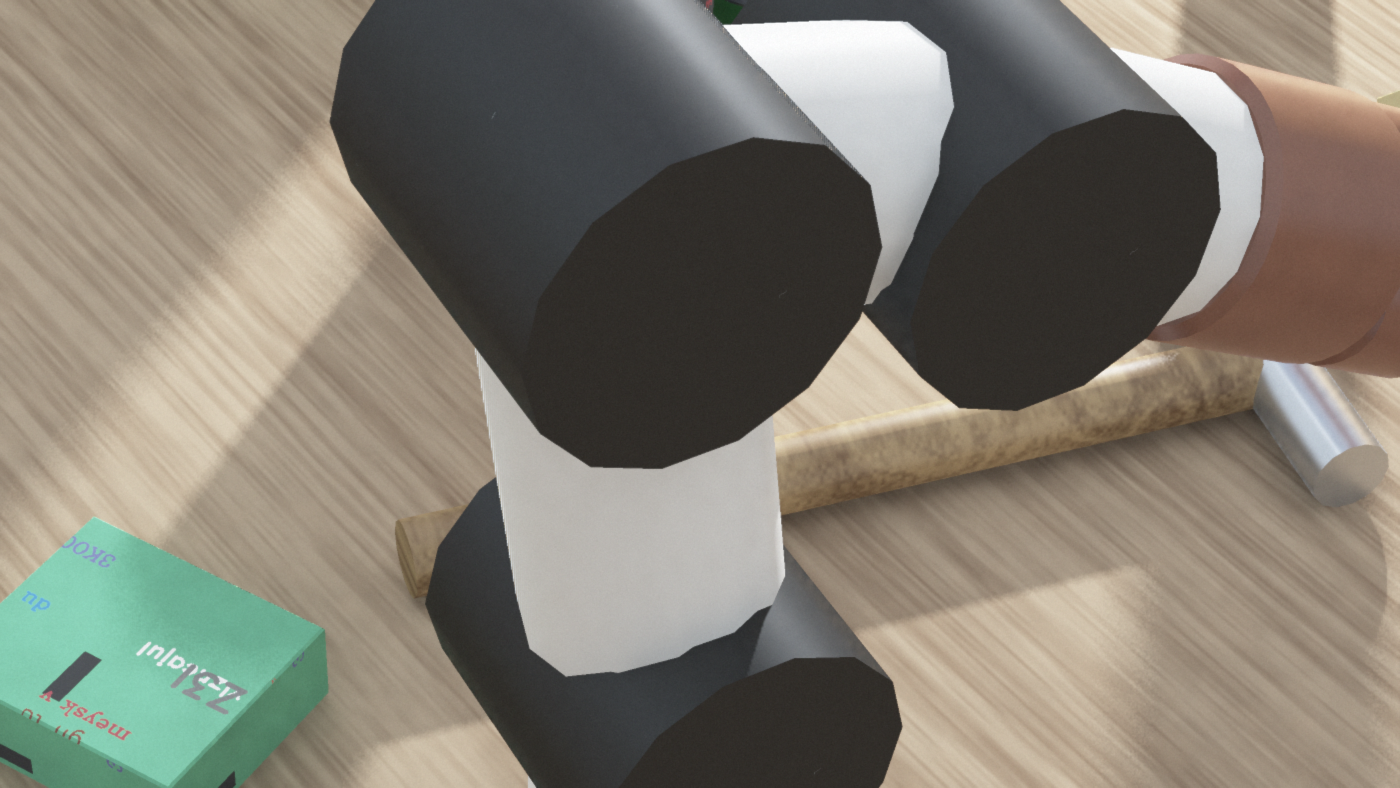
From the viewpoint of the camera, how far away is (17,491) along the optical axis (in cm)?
106.3

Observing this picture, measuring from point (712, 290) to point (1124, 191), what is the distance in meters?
0.12

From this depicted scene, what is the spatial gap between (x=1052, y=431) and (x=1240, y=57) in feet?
0.81

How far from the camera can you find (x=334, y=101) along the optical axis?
0.73m

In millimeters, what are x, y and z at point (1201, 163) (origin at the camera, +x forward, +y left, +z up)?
(770, -115, 53)

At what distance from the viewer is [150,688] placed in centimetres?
96.4

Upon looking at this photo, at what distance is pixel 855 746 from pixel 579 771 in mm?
72

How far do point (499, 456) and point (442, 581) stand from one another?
8.9 cm

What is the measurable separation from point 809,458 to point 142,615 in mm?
214

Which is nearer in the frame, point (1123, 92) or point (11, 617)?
point (1123, 92)

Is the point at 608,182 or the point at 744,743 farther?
the point at 744,743

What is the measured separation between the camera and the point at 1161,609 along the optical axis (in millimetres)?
1042

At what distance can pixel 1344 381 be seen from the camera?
1124mm

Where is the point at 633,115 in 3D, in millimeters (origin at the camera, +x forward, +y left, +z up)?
(672, 13, 56)

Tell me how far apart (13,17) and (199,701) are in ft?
1.26

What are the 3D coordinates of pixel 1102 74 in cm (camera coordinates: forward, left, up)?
(75.7, -9.1, 7.2)

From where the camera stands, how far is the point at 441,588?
0.84 metres

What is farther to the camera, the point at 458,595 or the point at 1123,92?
the point at 458,595

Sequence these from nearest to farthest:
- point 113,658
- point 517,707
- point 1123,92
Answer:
point 1123,92 < point 517,707 < point 113,658

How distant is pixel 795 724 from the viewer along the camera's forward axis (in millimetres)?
802

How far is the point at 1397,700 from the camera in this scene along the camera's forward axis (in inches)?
40.05

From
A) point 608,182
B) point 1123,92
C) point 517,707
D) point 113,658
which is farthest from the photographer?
point 113,658

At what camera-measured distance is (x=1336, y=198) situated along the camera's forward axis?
826mm
